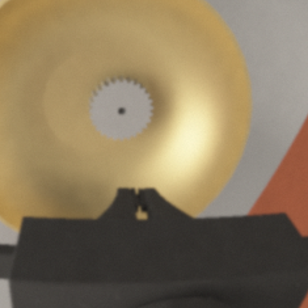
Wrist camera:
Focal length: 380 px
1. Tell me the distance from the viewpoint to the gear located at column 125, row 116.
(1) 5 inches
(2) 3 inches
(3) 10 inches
3
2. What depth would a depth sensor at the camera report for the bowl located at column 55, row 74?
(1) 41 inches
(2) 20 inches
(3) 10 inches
3
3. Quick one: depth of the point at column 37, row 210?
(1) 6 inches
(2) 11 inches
2
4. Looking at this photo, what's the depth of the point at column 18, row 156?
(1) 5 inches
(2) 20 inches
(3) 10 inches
3
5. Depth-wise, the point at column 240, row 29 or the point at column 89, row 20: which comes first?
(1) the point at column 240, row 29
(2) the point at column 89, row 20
2
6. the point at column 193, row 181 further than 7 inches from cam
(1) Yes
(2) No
1
